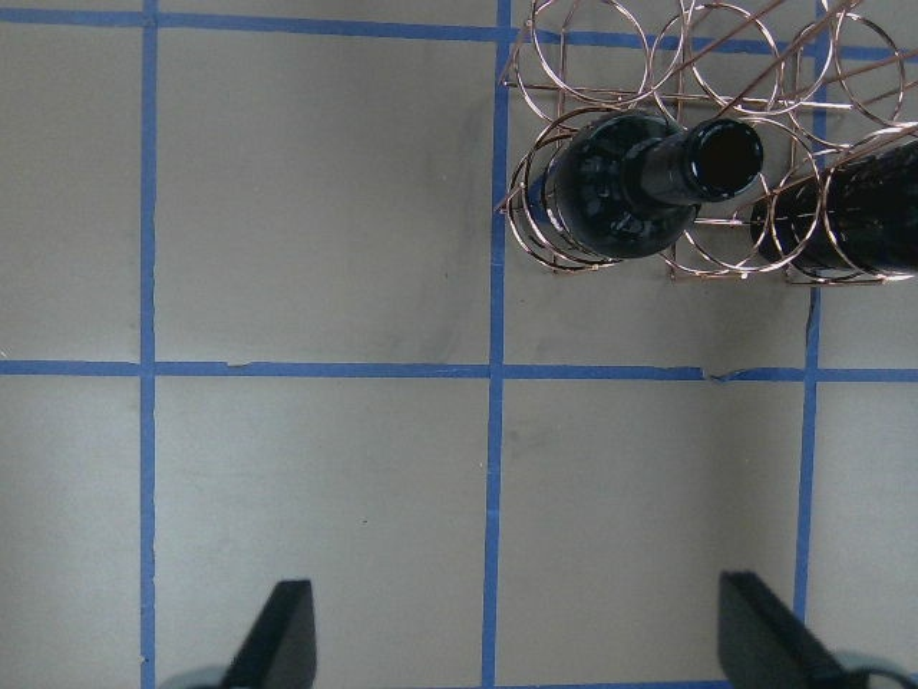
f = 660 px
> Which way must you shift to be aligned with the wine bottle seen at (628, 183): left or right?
Right
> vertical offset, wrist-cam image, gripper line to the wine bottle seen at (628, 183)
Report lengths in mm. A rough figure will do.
Up 116 millimeters
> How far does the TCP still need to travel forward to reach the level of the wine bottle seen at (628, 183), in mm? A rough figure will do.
136 millimeters
